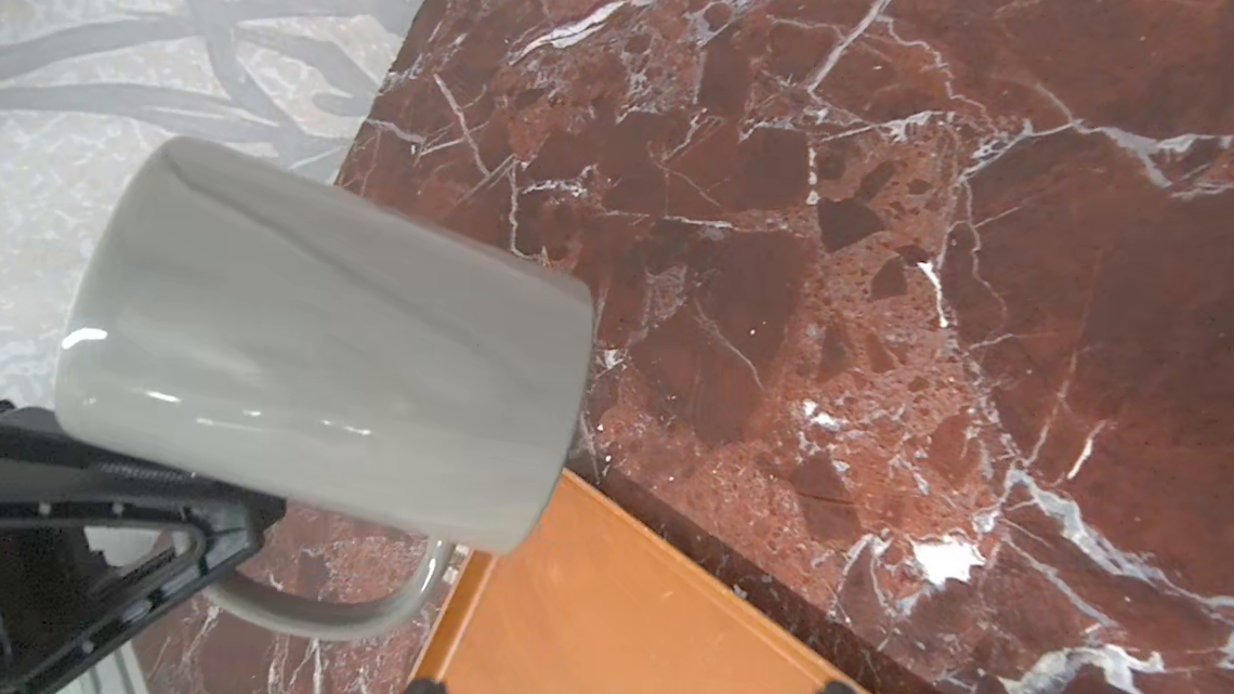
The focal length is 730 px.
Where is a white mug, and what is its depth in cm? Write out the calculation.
Position in the image: (307, 351)
Endpoints: (70, 316), (547, 499)
Size in the image = √((547 - 70)² + (499 - 316)²) = 511 px
Actual size ≈ 11.5 cm
Distance = focal length · actual size / size in the image = 730 · 11.5 / 511 = 16.4 cm
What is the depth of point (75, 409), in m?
0.165
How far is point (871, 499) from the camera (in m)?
0.266
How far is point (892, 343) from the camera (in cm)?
28.1
